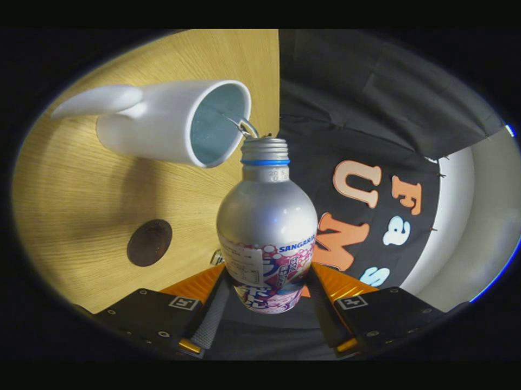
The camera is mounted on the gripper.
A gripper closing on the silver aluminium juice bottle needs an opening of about 6.2 centimetres.
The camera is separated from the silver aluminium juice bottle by 9.2 centimetres.
